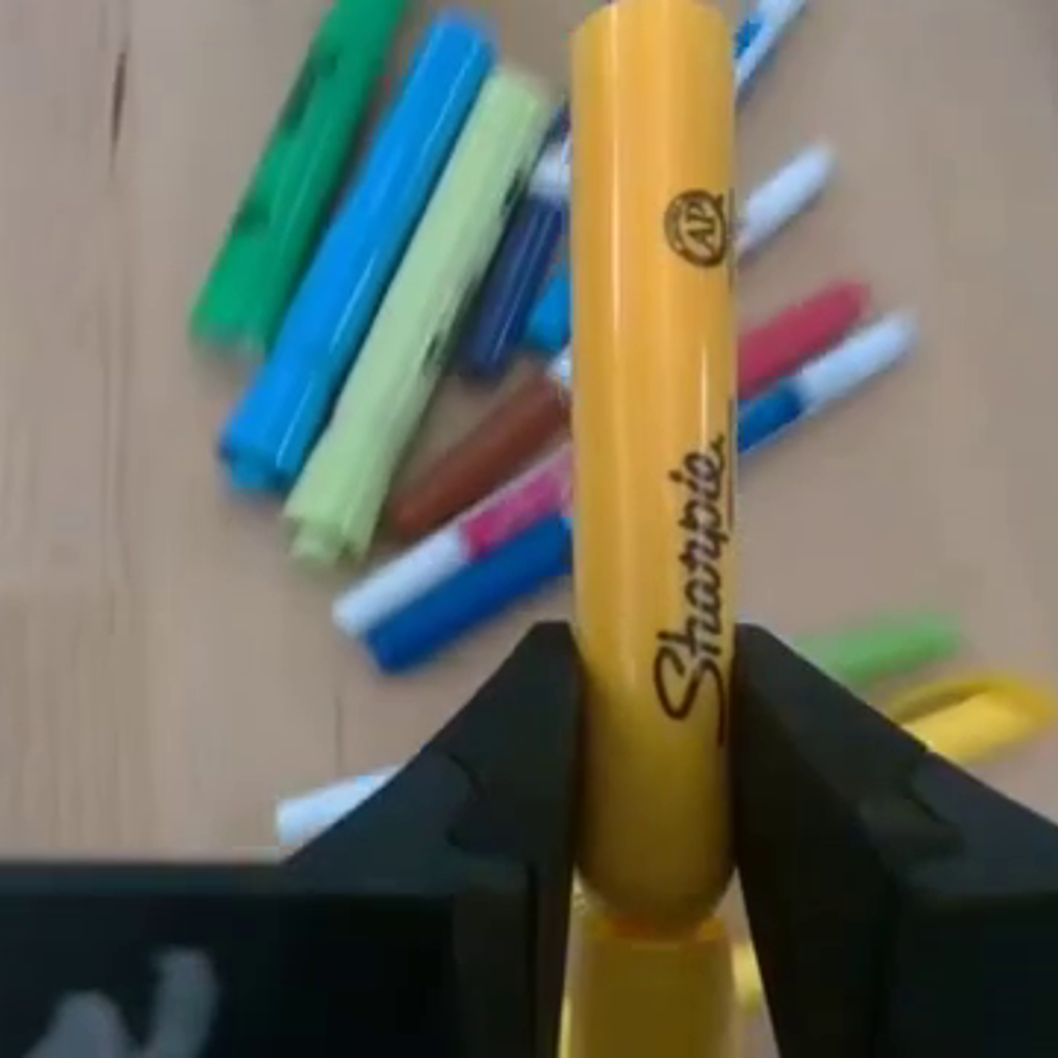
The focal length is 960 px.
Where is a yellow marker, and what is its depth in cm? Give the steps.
Location: (648, 351)
Edge pixels: (577, 467), (733, 467)
Span in pixels = 733 - 577 = 156 px
Real span ~ 1.6 cm
Depth = focal length * real span / span in pixels = 960 * 1.6 / 156 = 9.8 cm
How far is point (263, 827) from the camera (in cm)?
18.0
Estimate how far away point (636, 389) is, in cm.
9.6
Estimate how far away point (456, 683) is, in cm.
19.2
